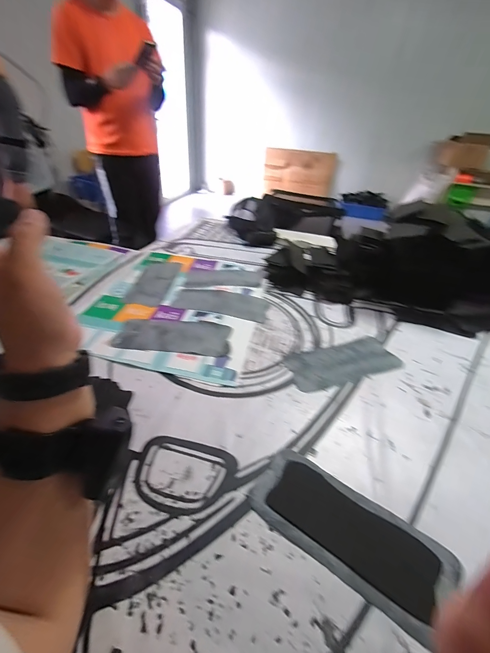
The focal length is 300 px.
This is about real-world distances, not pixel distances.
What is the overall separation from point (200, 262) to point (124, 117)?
104.4 centimetres

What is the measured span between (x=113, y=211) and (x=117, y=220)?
0.215 ft

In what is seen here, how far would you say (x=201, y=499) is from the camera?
0.368 m

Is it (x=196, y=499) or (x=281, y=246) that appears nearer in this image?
(x=196, y=499)

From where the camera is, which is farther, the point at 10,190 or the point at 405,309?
the point at 10,190

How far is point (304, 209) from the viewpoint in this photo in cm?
168.8

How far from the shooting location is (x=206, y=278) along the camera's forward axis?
2.620 feet

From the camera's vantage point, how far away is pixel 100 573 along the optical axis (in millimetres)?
304

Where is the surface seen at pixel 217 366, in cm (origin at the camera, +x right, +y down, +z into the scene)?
(-5.1, 7.4, 54.7)

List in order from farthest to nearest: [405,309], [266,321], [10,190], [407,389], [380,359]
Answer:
1. [10,190]
2. [405,309]
3. [266,321]
4. [380,359]
5. [407,389]

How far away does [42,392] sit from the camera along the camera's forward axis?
0.220 m

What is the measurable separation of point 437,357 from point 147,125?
167.0cm

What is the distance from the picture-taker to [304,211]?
1691 millimetres

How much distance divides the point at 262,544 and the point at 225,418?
0.171m

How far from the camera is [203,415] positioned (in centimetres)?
46.4

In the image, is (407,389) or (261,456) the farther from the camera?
(407,389)

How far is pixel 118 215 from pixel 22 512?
68.37 inches

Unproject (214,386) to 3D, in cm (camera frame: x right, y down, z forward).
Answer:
(-5.3, 10.3, 51.4)

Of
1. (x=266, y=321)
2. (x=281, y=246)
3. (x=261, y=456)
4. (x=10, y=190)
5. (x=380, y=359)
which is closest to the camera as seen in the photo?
(x=261, y=456)

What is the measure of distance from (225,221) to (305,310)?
681 millimetres

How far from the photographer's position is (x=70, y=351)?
0.240m

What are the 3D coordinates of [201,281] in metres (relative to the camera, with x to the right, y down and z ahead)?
(-0.116, -0.120, 0.789)

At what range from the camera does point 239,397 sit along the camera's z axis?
497 millimetres
